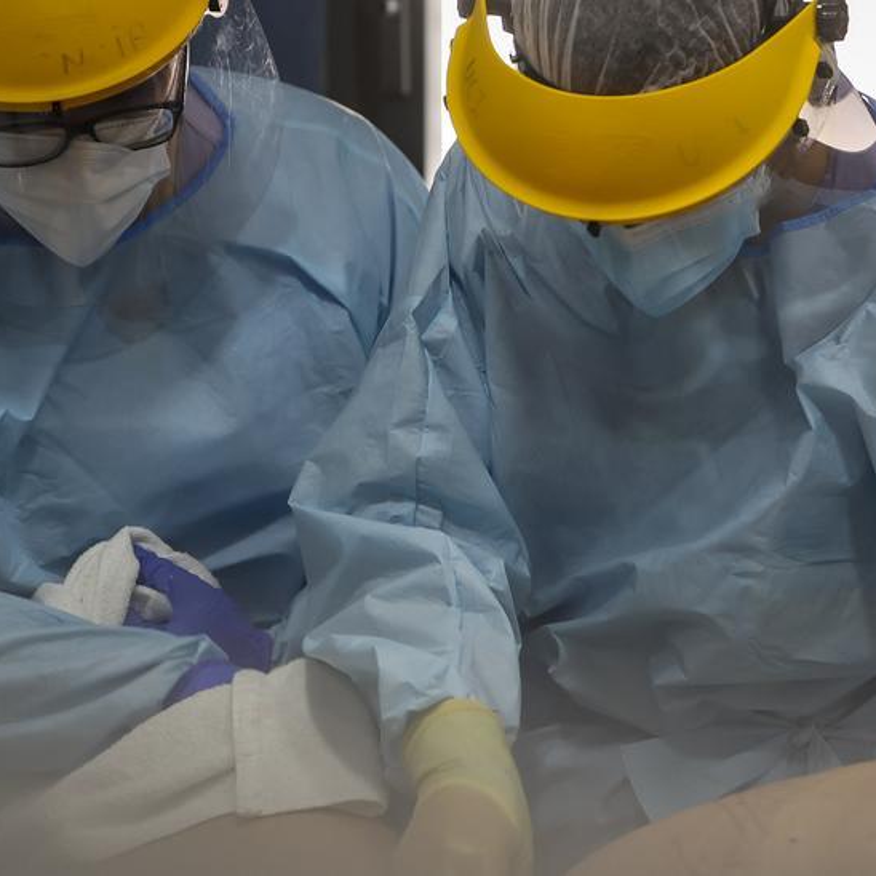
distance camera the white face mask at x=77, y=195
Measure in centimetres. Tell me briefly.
165 cm, roughly.
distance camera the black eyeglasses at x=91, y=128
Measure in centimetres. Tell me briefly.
164 cm, roughly.
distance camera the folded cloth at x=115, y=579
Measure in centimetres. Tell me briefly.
165 cm, roughly.
